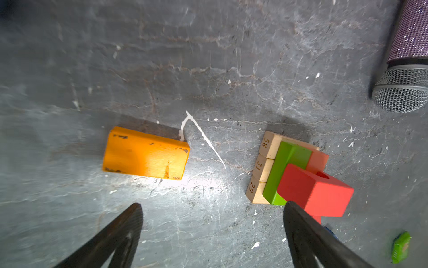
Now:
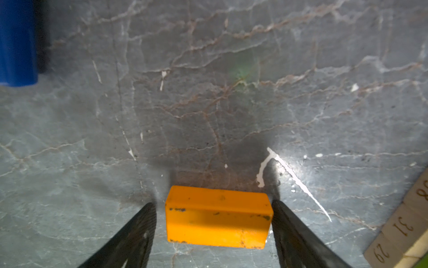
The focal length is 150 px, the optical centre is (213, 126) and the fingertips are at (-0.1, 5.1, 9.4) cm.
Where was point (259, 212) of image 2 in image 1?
[181, 146]
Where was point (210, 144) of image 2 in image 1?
[147, 104]
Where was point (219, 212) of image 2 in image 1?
[153, 143]
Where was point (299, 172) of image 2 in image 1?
[205, 131]
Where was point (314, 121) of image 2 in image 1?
[211, 97]
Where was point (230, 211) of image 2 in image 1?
[161, 143]
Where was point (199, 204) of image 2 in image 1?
[138, 136]
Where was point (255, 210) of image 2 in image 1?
[178, 145]
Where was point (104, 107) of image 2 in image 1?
[58, 60]
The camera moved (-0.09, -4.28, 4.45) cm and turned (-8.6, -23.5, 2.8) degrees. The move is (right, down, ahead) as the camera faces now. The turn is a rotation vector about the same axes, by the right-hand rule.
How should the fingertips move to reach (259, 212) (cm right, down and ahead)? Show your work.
In image 1: (181, 146)
Lens distortion: small
Without the rotation = (181, 146) rotated by (8.6, 23.5, -2.8) degrees = (244, 123)
Shift in y = 123 - 212 = -89 px
Pixels from centre = 123 - 126 = -3 px
Depth = (focal length · move down - pixels from centre · move ahead) / shift = (150 · (-4.28) - (-3) · 4.45) / (-89) = (-642 - (-13.35)) / (-89) = -628.65 / (-89) = 7.1 cm
Right of the camera ≈ 2.2 cm
Down from the camera ≈ 3.8 cm
Offset = (right, down, depth) - fingertips = (2.2, 3.8, 7.1) - (-0.1, 5.1, 9.4) = (2.3, -1.3, -2.3) cm
Between the fingers? no
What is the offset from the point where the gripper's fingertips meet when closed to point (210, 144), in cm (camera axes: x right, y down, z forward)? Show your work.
In image 1: (147, 104)
Lens distortion: small
Without the rotation = (147, 104) rotated by (8.6, 23.5, -2.8) degrees = (210, 85)
Shift in y = 85 - 144 = -59 px
Pixels from centre = 85 - 126 = -41 px
Depth = (focal length · move down - pixels from centre · move ahead) / shift = (150 · (-4.28) - (-41) · 4.45) / (-59) = (-642 - (-182.45)) / (-59) = -459.55 / (-59) = 7.8 cm
Right of the camera = (x - centre x) · depth / focal length = (210 - 213) · 7.8 / 150 = -0.2 cm
Down from the camera = (y - centre y) · depth / focal length = (144 - 126) · 7.8 / 150 = 0.9 cm
Offset = (right, down, depth) - fingertips = (-0.2, 0.9, 7.8) - (-0.1, 5.1, 9.4) = (-0.1, -4.2, -1.6) cm
Between the fingers? no
